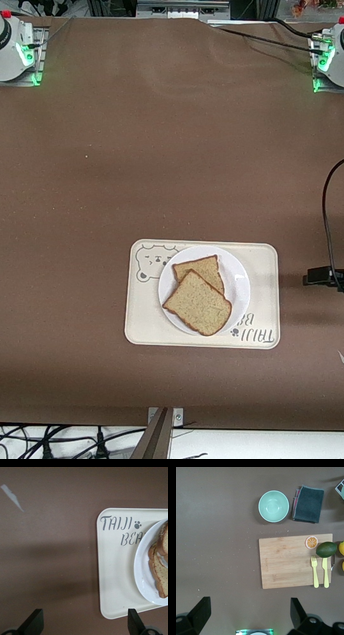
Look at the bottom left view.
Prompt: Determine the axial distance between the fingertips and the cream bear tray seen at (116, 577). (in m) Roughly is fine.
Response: 0.19

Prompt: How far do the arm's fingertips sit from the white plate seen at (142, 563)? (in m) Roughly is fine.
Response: 0.25

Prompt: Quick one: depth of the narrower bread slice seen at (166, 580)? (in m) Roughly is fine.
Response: 0.36

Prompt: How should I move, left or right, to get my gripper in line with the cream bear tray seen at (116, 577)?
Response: right

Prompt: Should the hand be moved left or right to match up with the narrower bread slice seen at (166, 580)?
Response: right

